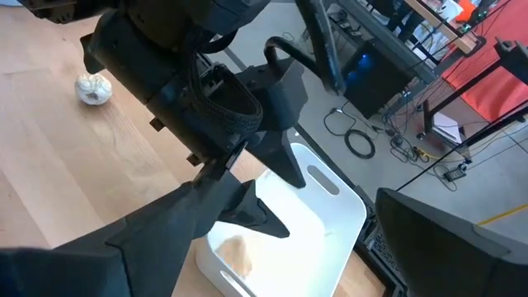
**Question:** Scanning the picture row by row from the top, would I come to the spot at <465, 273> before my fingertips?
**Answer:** No.

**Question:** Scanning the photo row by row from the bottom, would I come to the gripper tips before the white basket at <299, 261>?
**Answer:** No.

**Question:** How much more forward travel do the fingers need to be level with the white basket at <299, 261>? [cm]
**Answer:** Around 18.6cm to go.

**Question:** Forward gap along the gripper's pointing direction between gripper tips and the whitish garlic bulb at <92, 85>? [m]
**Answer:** About 0.241m along the axis.

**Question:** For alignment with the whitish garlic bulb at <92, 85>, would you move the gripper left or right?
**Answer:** It's left for the whitish garlic bulb at <92, 85>.

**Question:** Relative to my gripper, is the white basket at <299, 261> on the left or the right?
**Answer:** For the white basket at <299, 261>, it's right.

